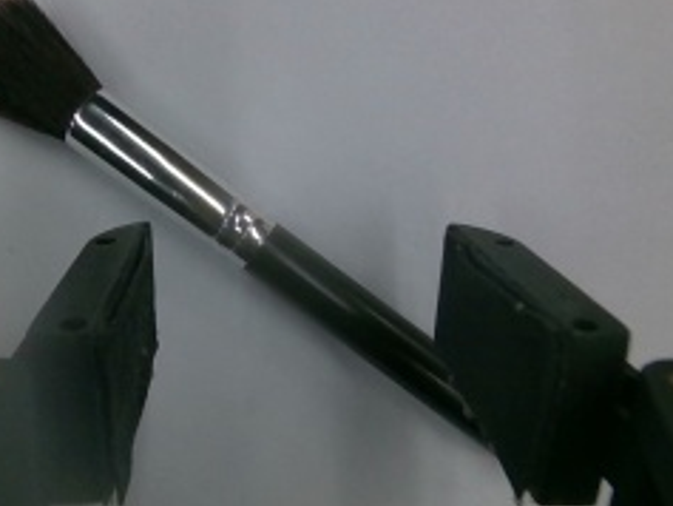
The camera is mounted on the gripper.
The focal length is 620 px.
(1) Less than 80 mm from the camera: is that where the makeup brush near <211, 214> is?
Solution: Nope.
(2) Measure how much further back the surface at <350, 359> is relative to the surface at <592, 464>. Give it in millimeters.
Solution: 59
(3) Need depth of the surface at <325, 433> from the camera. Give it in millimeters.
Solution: 137
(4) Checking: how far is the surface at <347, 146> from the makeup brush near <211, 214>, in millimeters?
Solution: 34
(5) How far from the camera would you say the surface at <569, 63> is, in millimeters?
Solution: 141
